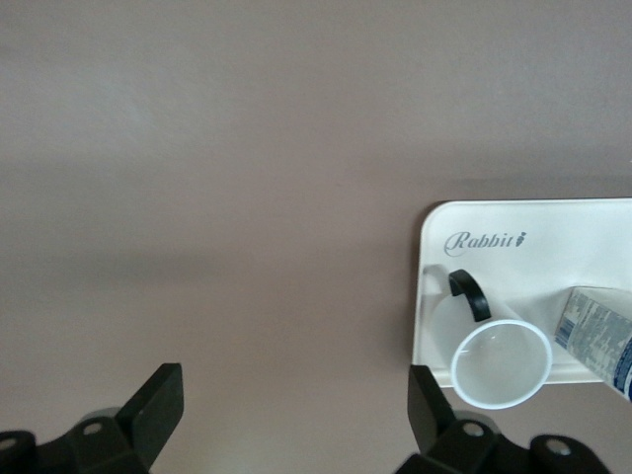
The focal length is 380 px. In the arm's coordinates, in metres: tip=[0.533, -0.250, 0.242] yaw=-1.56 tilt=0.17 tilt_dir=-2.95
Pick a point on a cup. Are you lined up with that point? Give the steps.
Cup: pixel (499, 355)
Where the gripper would land: (302, 242)
Gap right in the picture: about 0.213 m
Gap up in the picture: about -0.128 m
Picture right, in the arm's axes = (cos(yaw), sin(yaw)) = (cos(-1.56), sin(-1.56)) = (0.011, -1.000)
Picture up, in the arm's axes = (-sin(yaw), cos(yaw)) = (1.000, 0.011)
Move = gap right * picture right + gap up * picture up = 0.213 * (0.011, -1.000) + (-0.128) * (1.000, 0.011) = (-0.126, -0.214) m
New position = tip + move = (0.533, -0.250) + (-0.126, -0.214) = (0.407, -0.464) m
Length of the move = sqrt((-0.126)^2 + (-0.214)^2) = 0.248 m
Lined up (within 0.02 m)? 0.248 >= 0.02, so no
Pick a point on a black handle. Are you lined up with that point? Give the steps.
Black handle: pixel (461, 281)
Where the gripper would land: (302, 242)
Gap right in the picture: about 0.150 m
Gap up in the picture: about -0.028 m
Picture right, in the arm's axes = (cos(yaw), sin(yaw)) = (cos(-1.56), sin(-1.56)) = (0.011, -1.000)
Picture up, in the arm's axes = (-sin(yaw), cos(yaw)) = (1.000, 0.011)
Move = gap right * picture right + gap up * picture up = 0.150 * (0.011, -1.000) + (-0.028) * (1.000, 0.011) = (-0.026, -0.150) m
New position = tip + move = (0.533, -0.250) + (-0.026, -0.150) = (0.507, -0.400) m
Length of the move = sqrt((-0.026)^2 + (-0.150)^2) = 0.152 m
Lined up (within 0.02 m)? 0.152 >= 0.02, so no
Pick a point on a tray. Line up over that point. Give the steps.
Tray: pixel (527, 251)
Where the gripper would land: (302, 242)
Gap right in the picture: about 0.243 m
Gap up in the picture: about -0.016 m
Picture right, in the arm's axes = (cos(yaw), sin(yaw)) = (cos(-1.56), sin(-1.56)) = (0.011, -1.000)
Picture up, in the arm's axes = (-sin(yaw), cos(yaw)) = (1.000, 0.011)
Move = gap right * picture right + gap up * picture up = 0.243 * (0.011, -1.000) + (-0.016) * (1.000, 0.011) = (-0.013, -0.243) m
New position = tip + move = (0.533, -0.250) + (-0.013, -0.243) = (0.520, -0.493) m
Length of the move = sqrt((-0.013)^2 + (-0.243)^2) = 0.243 m
Already lined up (within 0.02 m)? 0.243 >= 0.02, so no
